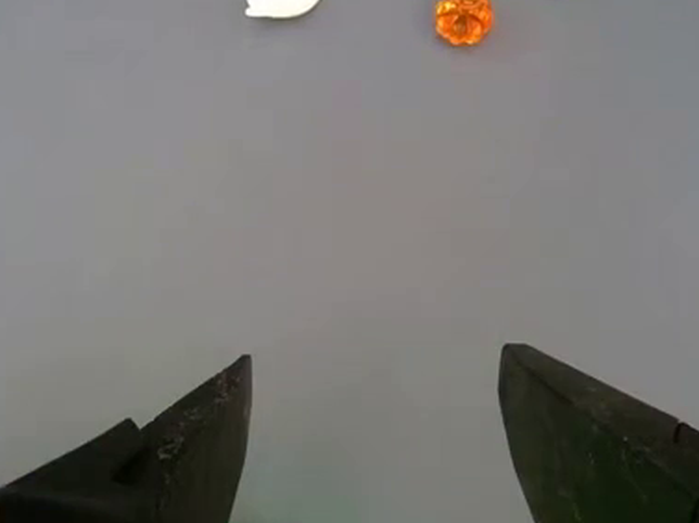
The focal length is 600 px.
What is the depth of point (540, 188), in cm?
23.9
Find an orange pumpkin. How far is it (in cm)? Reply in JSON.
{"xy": [464, 6], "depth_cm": 24.9}
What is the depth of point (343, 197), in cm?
24.6
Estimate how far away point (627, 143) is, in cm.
23.8
